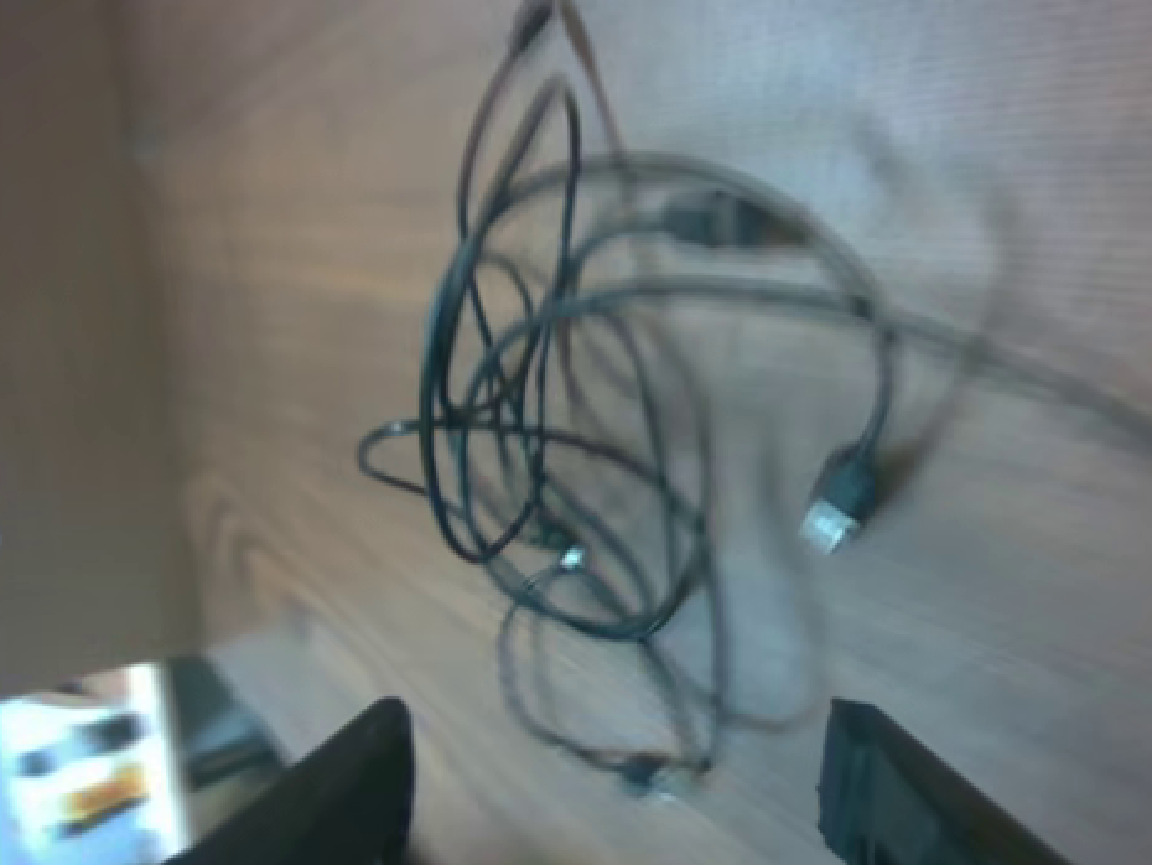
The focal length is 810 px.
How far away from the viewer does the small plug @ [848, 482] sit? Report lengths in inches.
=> 8.4 inches
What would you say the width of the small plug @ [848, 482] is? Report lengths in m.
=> 0.017 metres
